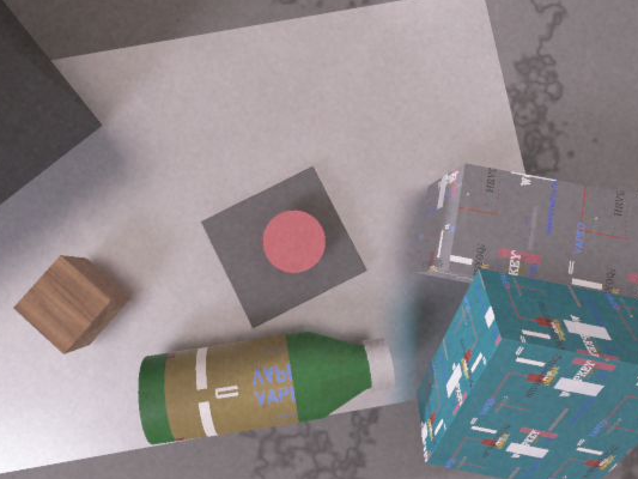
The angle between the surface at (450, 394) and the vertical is 0 degrees.
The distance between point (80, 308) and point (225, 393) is 3.9 inches.
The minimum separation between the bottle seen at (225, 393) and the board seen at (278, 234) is 0.4 inches.
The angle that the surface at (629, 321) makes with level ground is 48 degrees.
